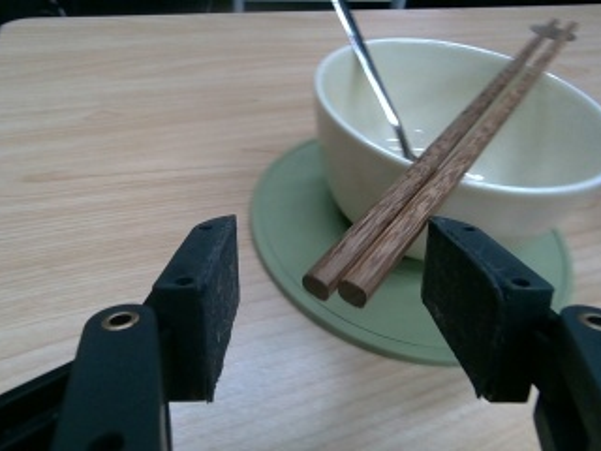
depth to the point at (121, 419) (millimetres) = 47
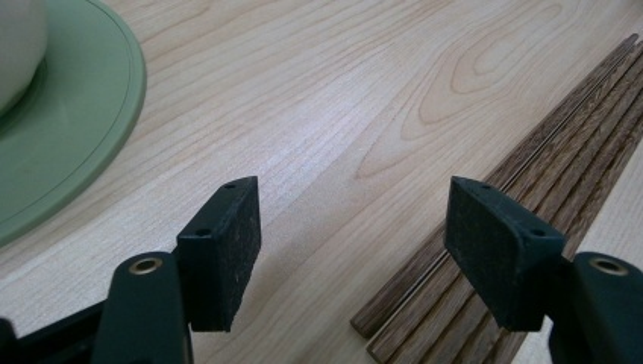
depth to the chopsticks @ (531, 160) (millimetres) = 153
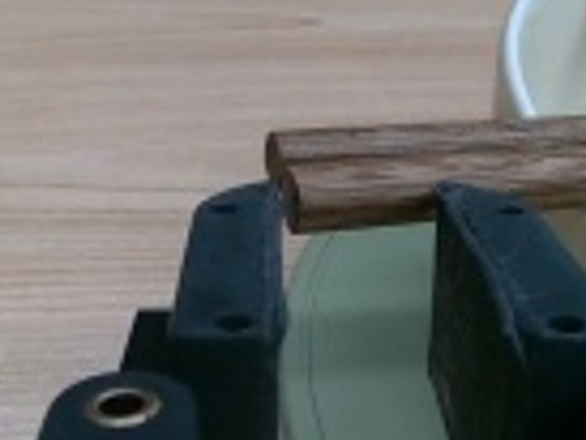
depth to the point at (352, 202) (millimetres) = 111
